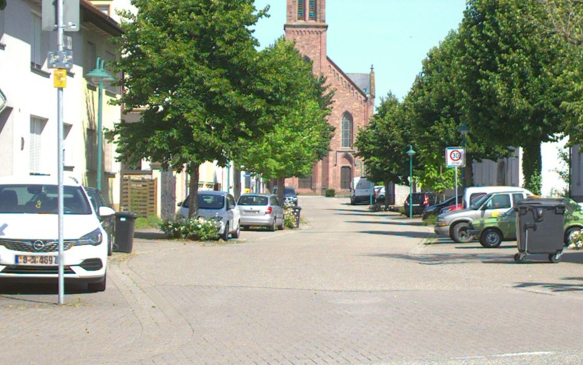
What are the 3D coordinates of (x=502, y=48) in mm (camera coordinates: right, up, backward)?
(7267, 4597, -57311)

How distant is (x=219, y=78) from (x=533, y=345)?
115ft

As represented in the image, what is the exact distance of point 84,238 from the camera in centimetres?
2082

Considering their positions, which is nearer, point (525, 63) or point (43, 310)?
point (43, 310)

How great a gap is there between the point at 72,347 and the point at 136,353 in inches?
23.9

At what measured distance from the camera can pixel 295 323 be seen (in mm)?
17070

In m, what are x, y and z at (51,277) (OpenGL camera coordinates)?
(-2.94, -1.16, -20.61)

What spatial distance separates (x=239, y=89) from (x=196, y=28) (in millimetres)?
2301

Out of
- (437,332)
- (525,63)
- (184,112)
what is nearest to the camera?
(437,332)

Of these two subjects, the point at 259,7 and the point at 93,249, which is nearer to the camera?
the point at 93,249

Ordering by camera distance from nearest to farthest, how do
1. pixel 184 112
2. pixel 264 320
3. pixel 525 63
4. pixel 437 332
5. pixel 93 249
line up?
1. pixel 437 332
2. pixel 264 320
3. pixel 93 249
4. pixel 184 112
5. pixel 525 63

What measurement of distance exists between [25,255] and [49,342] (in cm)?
598

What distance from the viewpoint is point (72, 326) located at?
16.4m

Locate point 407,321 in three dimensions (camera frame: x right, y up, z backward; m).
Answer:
(1.21, -1.44, -17.31)

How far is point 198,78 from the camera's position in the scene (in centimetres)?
5001

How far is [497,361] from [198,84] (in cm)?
3677

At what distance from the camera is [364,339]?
15.6m

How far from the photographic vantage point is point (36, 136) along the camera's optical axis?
1663 inches

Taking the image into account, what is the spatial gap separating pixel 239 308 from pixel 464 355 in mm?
5144

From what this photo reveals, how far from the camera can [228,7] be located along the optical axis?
51160 millimetres

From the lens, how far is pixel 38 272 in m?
20.6

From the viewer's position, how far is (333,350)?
47.4 feet

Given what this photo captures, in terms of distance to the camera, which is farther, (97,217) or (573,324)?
(97,217)
